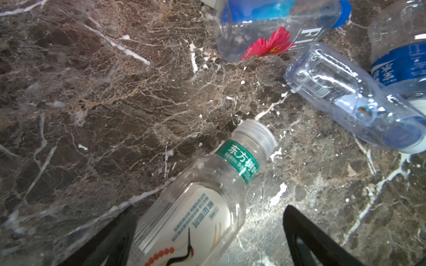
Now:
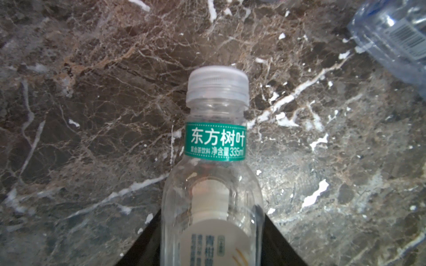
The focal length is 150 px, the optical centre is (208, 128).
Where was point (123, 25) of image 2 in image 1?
[129, 73]
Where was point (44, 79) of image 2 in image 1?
[60, 113]
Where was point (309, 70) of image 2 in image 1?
[263, 104]
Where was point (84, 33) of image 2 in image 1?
[98, 78]
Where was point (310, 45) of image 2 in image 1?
[261, 88]
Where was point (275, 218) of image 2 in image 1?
[250, 217]
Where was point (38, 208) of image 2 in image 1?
[38, 227]
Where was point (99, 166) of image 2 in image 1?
[102, 183]
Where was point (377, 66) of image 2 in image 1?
[306, 101]
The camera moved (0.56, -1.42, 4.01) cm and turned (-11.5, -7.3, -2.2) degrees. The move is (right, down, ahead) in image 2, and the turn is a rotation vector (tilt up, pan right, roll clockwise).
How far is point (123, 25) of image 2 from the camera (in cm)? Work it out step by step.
Match in image 1: (129, 73)
Lens distortion: small, but non-square pixels can throw off triangulation
Depth ≈ 12.6 cm
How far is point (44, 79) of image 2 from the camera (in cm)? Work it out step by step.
Match in image 1: (60, 113)
Lens distortion: small
Corrected for the turn = (60, 113) rotated by (11.5, 7.3, 2.2) degrees = (90, 80)
Shift in x = 90 − 44 = 46 px
Pixels from centre = 90 − 208 = -118 px
Depth = (focal length × move right − pixels from centre × move ahead) ÷ shift = (150 × 0.56 − (-118) × 4.01) ÷ 46 = (84 − (-473.18)) ÷ 46 = 557.18 ÷ 46 = 12.1 cm
